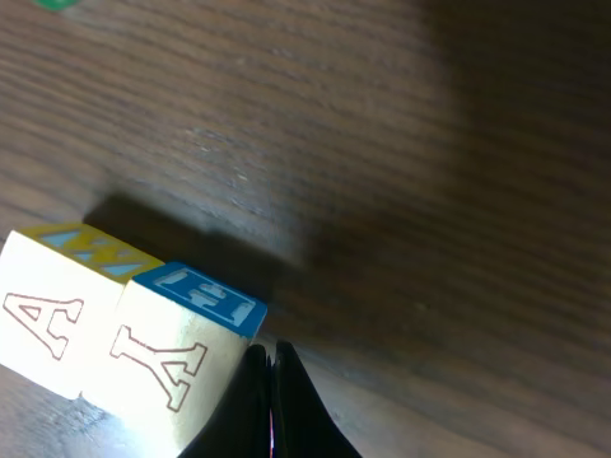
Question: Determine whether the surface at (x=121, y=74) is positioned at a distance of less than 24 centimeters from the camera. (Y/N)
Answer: Y.

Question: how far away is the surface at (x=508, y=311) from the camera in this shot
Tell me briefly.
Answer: The camera is separated from the surface at (x=508, y=311) by 11.5 centimeters.

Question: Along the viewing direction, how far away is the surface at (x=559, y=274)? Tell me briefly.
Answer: Seen from the camera, the surface at (x=559, y=274) lies at a depth of 11.4 centimeters.

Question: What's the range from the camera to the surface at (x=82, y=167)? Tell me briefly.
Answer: The surface at (x=82, y=167) has a depth from the camera of 11.5 centimeters.

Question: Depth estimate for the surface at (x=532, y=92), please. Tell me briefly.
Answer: The surface at (x=532, y=92) sits 11.1 centimeters from the camera.

